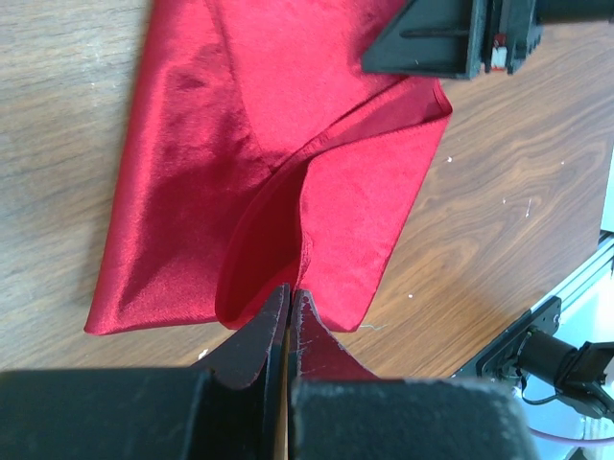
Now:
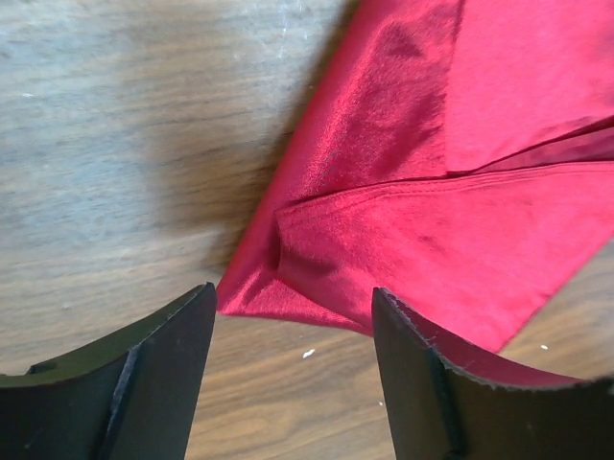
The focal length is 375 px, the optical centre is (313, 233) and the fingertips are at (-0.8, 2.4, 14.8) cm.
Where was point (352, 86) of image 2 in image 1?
[155, 122]
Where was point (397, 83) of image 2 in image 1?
[195, 110]
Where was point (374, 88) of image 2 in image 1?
[176, 118]
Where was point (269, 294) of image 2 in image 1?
[140, 306]
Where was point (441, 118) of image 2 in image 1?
[247, 128]
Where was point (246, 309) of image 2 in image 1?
[121, 324]
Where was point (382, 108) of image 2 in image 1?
[189, 132]
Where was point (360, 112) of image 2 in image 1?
[170, 139]
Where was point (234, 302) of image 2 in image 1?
[108, 321]
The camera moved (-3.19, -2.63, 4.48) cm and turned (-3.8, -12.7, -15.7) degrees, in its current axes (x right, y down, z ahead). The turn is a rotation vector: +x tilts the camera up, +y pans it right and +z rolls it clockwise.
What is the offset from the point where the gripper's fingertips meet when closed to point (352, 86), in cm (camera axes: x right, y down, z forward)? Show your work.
In image 1: (155, 122)
Lens distortion: small
Without the rotation = (155, 122) rotated by (3.8, 12.7, 15.7) degrees = (279, 75)
Shift in x = 279 - 352 = -73 px
Pixels from centre = 279 - 313 = -34 px
Depth = (focal length × move right - pixels from centre × move ahead) / shift = (375 × (-3.19) - (-34) × 4.48) / (-73) = (-1196.25 - (-152.32)) / (-73) = -1043.93 / (-73) = 14.3 cm
Right of the camera = (x - centre x) × depth / focal length = (352 - 313) × 14.3 / 375 = 1.5 cm
Down from the camera = (y - centre y) × depth / focal length = (86 - 233) × 14.3 / 375 = -5.6 cm
Offset = (right, down, depth) - fingertips = (1.5, -5.6, 14.3) - (-0.8, 2.4, 14.8) = (2.3, -8.0, -0.5) cm
Between the fingers? no
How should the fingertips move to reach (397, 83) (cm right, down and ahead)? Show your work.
In image 1: (195, 110)
Lens distortion: small
Without the rotation = (195, 110) rotated by (3.8, 12.7, 15.7) degrees = (319, 71)
Shift in x = 319 - 397 = -78 px
Pixels from centre = 319 - 313 = 6 px
Depth = (focal length × move right - pixels from centre × move ahead) / shift = (375 × (-3.19) - 6 × 4.48) / (-78) = (-1196.25 - 26.88) / (-78) = -1223.13 / (-78) = 15.7 cm
Right of the camera = (x - centre x) × depth / focal length = (397 - 313) × 15.7 / 375 = 3.5 cm
Down from the camera = (y - centre y) × depth / focal length = (83 - 233) × 15.7 / 375 = -6.3 cm
Offset = (right, down, depth) - fingertips = (3.5, -6.3, 15.7) - (-0.8, 2.4, 14.8) = (4.3, -8.7, 0.9) cm
Between the fingers? no
